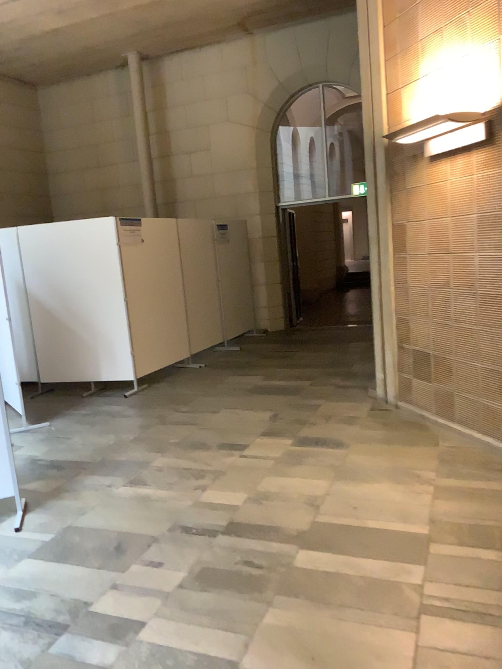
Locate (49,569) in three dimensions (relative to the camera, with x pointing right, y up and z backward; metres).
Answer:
(-0.99, -1.17, -2.73)

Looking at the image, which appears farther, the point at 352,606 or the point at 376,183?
the point at 376,183

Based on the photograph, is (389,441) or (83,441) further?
(83,441)

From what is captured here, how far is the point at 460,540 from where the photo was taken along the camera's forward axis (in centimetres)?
271

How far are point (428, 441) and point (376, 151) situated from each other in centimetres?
236

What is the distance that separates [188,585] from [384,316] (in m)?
2.98

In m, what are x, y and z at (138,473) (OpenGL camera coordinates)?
(-0.78, -0.97, -3.84)

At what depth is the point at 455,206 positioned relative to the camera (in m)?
3.78

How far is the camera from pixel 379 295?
4879mm

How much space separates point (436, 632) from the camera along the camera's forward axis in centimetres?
212

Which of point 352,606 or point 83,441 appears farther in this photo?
point 83,441

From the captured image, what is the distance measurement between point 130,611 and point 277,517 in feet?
3.20

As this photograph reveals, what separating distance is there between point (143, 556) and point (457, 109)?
328 cm

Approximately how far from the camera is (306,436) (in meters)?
4.29

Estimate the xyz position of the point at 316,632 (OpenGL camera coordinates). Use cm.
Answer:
(25, -117, -216)

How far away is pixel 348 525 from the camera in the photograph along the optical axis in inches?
115

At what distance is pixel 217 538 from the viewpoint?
2887 millimetres

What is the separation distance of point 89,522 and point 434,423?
2.67m

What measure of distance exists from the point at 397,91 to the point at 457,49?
2.40 ft

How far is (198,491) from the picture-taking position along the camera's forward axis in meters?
3.47

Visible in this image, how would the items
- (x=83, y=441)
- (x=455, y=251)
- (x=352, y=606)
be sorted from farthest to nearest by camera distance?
(x=83, y=441) > (x=455, y=251) > (x=352, y=606)

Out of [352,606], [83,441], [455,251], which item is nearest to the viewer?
[352,606]

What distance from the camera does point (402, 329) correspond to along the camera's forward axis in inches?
185
